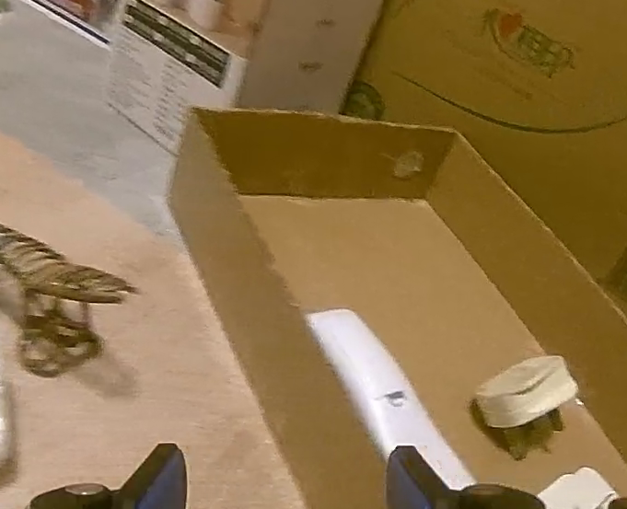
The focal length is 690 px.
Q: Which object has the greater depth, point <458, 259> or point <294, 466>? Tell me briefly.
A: Farther: point <458, 259>
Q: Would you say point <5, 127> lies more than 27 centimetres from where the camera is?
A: Yes.
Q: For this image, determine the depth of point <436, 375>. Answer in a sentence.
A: It's about 37.9 centimetres away.
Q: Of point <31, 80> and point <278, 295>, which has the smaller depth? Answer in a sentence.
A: That would be point <278, 295>.
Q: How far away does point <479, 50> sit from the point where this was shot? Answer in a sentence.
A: The depth is 46.6 centimetres.
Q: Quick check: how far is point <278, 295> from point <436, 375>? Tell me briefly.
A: Roughly 12.8 centimetres.
